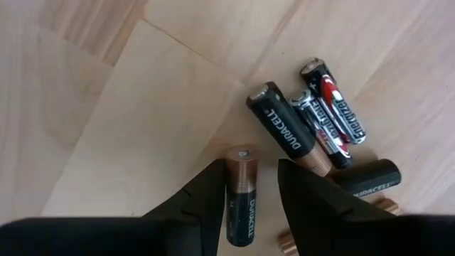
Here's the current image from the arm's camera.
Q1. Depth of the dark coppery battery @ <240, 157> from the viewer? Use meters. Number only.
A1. 0.093

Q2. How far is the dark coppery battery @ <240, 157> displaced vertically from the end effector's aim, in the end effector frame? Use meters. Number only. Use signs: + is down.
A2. -0.012

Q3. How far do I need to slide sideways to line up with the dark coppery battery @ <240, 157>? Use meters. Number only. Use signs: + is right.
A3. -0.006

